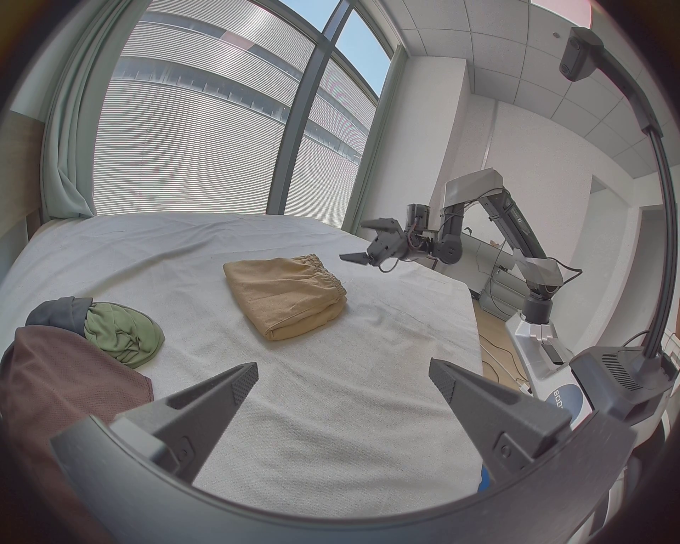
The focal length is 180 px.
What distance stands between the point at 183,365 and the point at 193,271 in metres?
0.273

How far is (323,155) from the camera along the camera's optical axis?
1546 mm

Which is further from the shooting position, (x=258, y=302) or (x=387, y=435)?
(x=258, y=302)

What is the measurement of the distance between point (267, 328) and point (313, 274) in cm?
19.8

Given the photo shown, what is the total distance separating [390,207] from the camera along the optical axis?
202.4 cm

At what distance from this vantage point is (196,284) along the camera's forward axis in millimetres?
341

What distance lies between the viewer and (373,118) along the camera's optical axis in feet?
5.597

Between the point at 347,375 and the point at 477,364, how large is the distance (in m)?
0.351

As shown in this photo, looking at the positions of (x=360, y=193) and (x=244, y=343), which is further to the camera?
(x=360, y=193)

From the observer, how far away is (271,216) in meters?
1.294

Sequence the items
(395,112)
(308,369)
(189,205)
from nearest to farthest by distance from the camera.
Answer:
1. (308,369)
2. (189,205)
3. (395,112)

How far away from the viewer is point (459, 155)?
201.5 centimetres

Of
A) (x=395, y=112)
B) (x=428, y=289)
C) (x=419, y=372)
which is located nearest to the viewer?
(x=419, y=372)

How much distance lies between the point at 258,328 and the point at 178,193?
1.150 meters

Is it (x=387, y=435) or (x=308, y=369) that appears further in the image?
(x=308, y=369)

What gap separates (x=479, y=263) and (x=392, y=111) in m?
2.289

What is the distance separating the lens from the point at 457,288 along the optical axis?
0.923 metres

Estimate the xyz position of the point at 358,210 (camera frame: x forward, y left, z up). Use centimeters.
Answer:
(214.3, -23.0, 73.9)

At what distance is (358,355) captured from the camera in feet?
1.047

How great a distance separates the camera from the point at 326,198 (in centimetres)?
183.9

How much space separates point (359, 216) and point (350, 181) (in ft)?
1.419

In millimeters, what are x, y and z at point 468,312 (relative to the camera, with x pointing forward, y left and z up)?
(647, -524, -164)

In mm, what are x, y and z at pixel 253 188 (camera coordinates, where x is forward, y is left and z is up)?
(1270, 671, 647)
